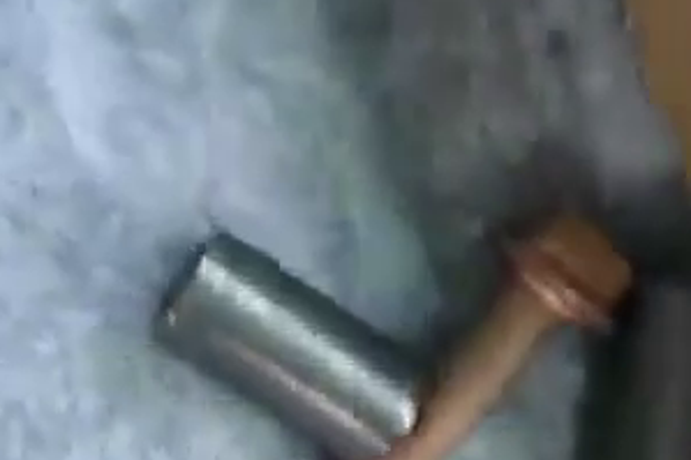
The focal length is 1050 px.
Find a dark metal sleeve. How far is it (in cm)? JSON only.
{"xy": [246, 320], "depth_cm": 14.8}
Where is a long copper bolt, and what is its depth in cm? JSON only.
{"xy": [574, 273], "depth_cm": 15.0}
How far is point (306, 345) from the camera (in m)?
0.150
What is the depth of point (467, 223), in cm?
16.1
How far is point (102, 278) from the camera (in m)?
0.155
